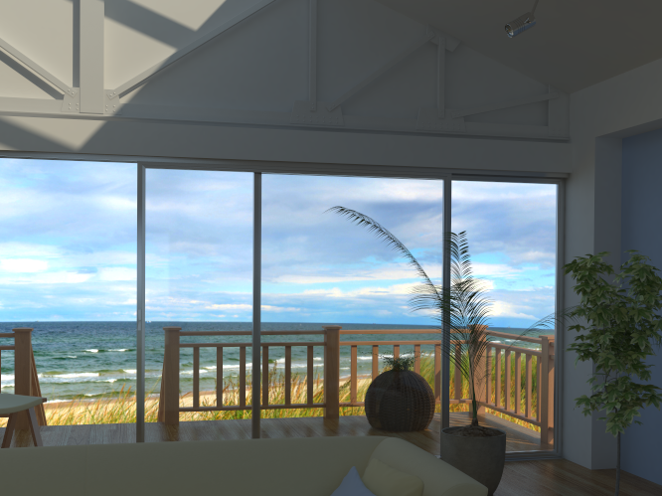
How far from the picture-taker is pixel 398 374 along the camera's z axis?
585 centimetres

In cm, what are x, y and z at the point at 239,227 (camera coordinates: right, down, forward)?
(-58, -13, 563)

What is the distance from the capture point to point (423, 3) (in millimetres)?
5657

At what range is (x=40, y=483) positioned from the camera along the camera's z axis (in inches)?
118

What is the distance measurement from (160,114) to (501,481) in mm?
3109

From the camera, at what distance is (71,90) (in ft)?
17.7

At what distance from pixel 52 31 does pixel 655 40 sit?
354 cm

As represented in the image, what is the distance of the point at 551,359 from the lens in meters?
6.17

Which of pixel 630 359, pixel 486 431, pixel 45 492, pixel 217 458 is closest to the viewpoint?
pixel 45 492

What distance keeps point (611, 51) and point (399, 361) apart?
2353 millimetres

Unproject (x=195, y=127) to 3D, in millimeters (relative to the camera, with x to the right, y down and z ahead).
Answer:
(-839, -742, 5516)

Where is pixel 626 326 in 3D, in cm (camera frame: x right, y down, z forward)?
(135, 36, 398)

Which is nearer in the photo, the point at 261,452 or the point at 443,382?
the point at 261,452

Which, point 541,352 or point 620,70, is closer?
point 620,70

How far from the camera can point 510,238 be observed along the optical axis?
612cm

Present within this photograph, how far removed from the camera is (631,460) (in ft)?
18.5

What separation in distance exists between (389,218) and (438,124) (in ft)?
2.34

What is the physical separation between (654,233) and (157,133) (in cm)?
314

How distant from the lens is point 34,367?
25.6 feet

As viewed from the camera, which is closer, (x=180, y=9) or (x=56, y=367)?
(x=180, y=9)

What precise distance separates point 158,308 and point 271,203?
98 centimetres

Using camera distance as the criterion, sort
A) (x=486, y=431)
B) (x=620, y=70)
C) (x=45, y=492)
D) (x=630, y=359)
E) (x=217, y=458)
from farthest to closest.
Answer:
(x=620, y=70) → (x=486, y=431) → (x=630, y=359) → (x=217, y=458) → (x=45, y=492)

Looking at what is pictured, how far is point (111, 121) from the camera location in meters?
5.40
